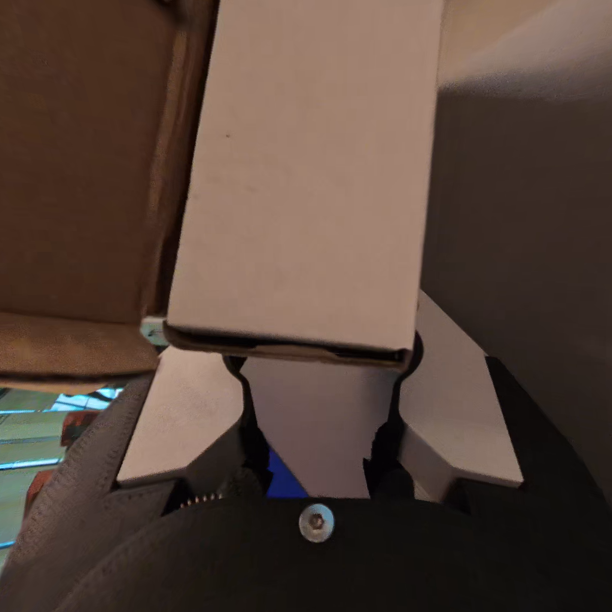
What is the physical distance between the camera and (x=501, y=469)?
0.058 meters

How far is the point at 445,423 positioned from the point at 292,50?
8.9 centimetres

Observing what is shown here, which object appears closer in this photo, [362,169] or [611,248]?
[362,169]

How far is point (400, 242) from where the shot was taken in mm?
57

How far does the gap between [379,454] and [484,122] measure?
6.42 inches

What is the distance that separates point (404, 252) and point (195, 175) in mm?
46

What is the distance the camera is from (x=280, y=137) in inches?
2.49

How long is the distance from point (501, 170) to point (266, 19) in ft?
0.335

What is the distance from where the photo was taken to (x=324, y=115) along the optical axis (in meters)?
0.062

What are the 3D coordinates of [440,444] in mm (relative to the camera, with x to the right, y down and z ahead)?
(30, 30, 63)

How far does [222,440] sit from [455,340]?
74mm

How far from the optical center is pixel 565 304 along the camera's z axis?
9.2 centimetres

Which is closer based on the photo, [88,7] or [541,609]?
[541,609]

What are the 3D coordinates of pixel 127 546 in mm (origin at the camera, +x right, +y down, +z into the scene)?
(-28, 38, 49)

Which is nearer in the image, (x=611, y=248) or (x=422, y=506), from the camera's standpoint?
(x=422, y=506)

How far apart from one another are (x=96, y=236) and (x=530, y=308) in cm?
12.8

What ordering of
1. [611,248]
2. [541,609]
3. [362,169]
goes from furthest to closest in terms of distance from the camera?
[611,248], [362,169], [541,609]

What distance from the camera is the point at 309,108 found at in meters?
0.063

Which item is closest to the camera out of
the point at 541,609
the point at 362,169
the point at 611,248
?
the point at 541,609

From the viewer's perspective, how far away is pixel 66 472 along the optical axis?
0.213 ft

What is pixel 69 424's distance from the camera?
4.394 m

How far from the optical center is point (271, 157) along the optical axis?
0.063 m

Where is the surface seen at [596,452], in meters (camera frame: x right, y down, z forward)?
(0.084, 0.042, 0.080)
